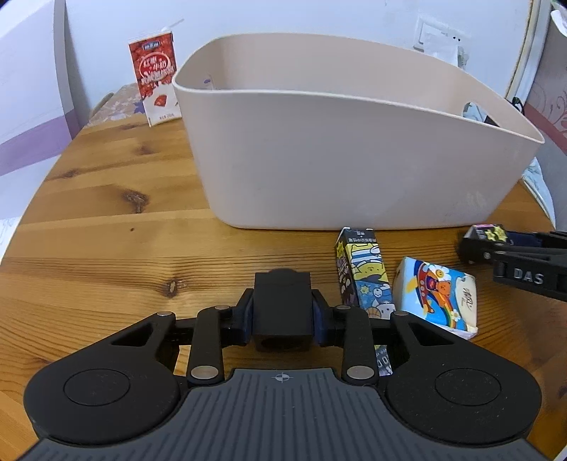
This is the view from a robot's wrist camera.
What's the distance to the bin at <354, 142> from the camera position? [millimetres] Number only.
126
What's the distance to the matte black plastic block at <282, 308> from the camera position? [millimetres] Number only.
129
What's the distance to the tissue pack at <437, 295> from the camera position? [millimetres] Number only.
151
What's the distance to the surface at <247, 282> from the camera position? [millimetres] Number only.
180
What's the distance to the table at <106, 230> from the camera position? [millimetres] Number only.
203
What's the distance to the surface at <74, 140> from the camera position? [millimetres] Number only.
311
